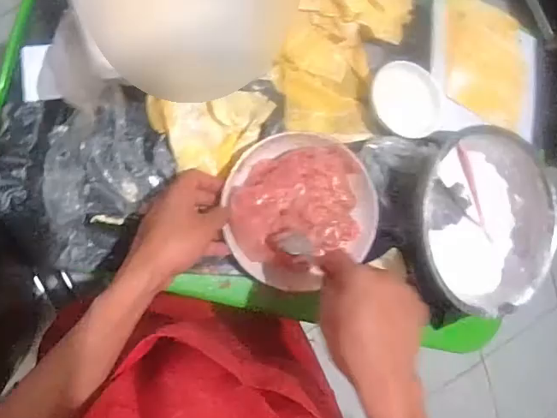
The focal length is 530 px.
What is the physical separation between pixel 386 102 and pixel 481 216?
0.615 feet

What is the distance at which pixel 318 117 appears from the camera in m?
0.622

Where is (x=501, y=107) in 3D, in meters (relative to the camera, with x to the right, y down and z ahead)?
(0.312, -0.156, 0.687)

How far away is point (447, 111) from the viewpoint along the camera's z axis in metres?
0.643

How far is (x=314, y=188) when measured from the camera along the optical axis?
1.820 ft

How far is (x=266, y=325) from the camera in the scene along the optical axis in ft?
2.304

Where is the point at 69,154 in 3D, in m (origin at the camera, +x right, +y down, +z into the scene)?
(-0.224, -0.067, 0.546)

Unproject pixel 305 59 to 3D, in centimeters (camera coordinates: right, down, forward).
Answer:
(3.6, -18.0, 61.3)

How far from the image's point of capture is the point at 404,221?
0.642 metres

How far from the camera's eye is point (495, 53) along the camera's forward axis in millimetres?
683

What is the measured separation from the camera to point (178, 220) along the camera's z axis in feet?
1.540

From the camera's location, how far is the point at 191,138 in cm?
56.3

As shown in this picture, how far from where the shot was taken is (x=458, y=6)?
2.171 ft
